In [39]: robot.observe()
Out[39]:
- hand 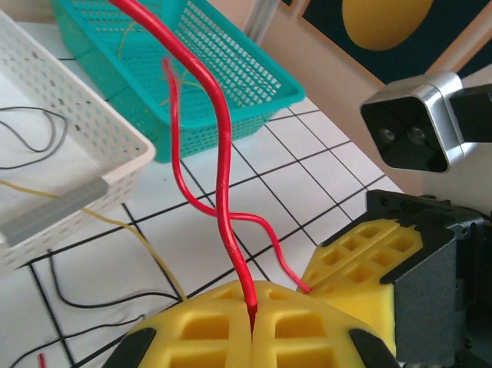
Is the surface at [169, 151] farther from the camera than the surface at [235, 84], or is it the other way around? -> The surface at [235, 84]
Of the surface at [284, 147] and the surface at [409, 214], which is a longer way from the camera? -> The surface at [284, 147]
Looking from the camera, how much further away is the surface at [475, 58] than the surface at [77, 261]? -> 240 millimeters
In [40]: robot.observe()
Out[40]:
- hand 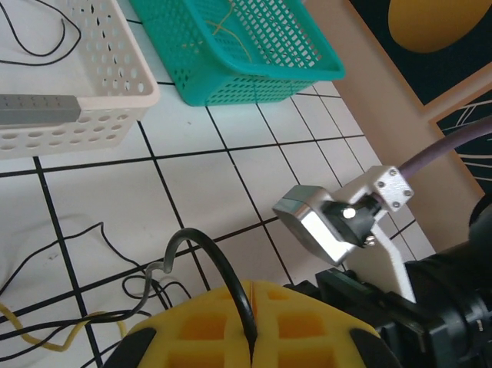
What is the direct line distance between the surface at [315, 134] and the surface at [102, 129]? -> 367 millimeters
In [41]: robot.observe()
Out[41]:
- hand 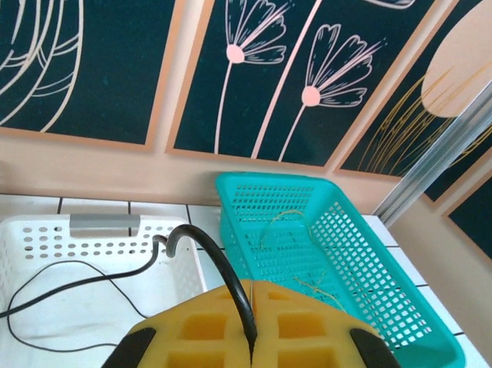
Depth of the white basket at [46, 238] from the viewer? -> 356 millimeters
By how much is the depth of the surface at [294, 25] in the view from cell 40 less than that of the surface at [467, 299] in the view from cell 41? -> 148 millimeters
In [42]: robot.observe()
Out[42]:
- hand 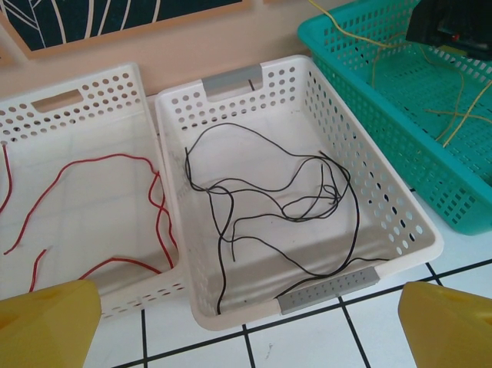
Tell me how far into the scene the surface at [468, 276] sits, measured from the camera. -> 302 millimeters
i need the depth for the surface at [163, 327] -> 306 millimeters
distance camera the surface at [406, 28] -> 468 millimeters
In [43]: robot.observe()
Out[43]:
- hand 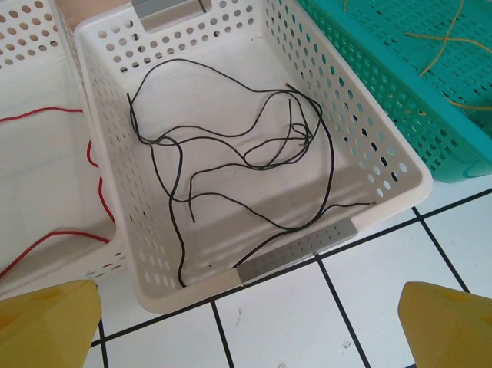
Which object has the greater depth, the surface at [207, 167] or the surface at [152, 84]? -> The surface at [152, 84]
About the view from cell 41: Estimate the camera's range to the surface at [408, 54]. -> 486 millimeters
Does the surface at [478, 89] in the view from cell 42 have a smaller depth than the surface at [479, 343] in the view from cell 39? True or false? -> False
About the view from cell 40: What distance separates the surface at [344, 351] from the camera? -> 58 millimeters
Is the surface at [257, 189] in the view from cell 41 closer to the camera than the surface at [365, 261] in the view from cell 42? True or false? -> False
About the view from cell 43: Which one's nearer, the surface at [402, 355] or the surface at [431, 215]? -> The surface at [402, 355]
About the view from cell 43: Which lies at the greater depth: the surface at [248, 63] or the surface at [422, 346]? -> The surface at [248, 63]
